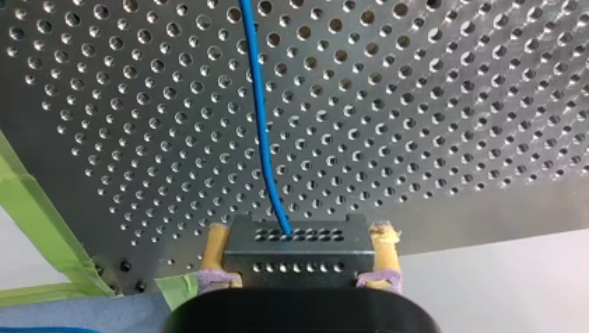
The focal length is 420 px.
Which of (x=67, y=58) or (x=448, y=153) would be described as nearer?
(x=67, y=58)

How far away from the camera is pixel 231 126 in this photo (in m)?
0.31

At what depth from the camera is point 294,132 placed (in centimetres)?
31.2

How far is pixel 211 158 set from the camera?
32.7 cm

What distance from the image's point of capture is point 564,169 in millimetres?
328

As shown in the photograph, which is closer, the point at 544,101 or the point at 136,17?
the point at 136,17

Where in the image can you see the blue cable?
(260, 118)

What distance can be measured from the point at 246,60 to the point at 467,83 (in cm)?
15.2

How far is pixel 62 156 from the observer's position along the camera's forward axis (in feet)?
1.08

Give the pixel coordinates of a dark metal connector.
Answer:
(298, 262)

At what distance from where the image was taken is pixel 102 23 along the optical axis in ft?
0.88

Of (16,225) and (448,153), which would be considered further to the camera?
(16,225)

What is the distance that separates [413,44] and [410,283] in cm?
24.1

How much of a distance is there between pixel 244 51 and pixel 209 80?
0.104ft

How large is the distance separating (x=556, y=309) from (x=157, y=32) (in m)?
0.46

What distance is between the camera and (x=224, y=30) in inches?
10.63

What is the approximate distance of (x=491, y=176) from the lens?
33.4 centimetres

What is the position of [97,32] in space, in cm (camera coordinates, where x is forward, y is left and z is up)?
(27.4, 12.7, 8.6)

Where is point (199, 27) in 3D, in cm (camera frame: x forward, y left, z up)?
(26.9, 6.0, 8.8)
